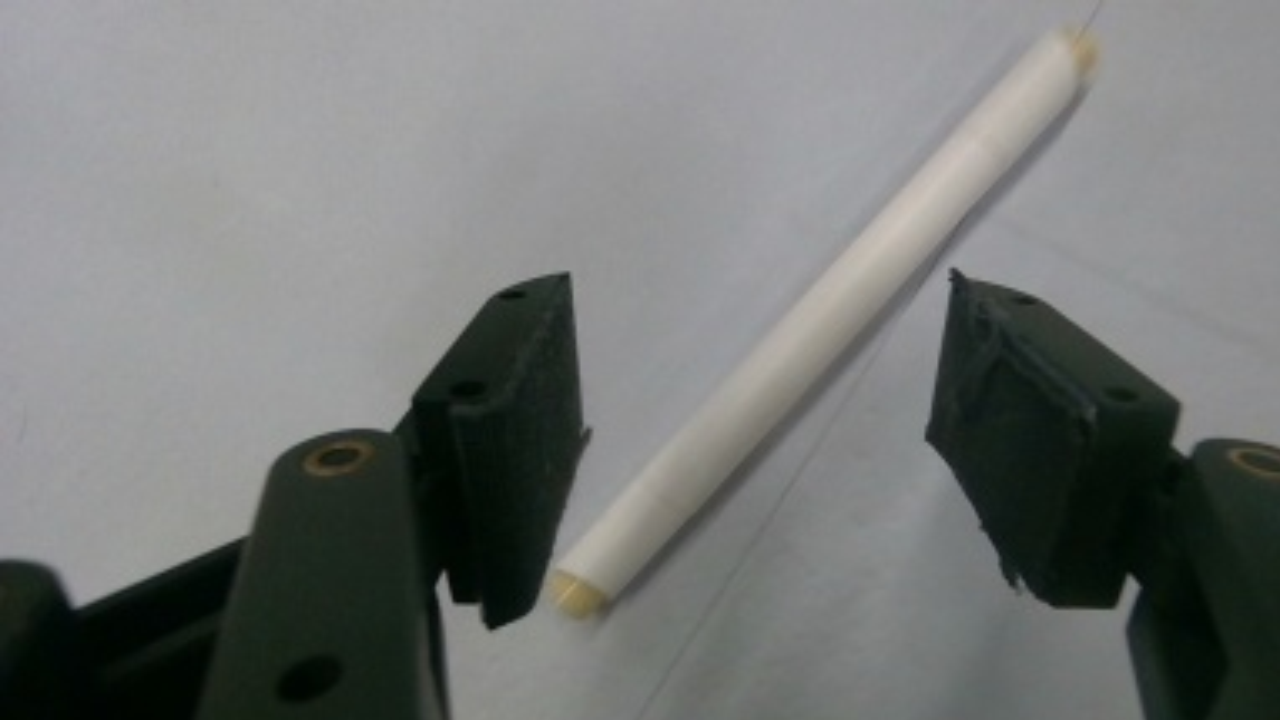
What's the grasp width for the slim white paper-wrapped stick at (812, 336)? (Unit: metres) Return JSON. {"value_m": 0.012}
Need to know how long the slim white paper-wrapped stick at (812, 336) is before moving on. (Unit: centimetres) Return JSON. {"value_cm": 14.8}
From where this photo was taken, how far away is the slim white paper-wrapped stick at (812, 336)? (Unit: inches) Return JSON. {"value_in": 5.4}
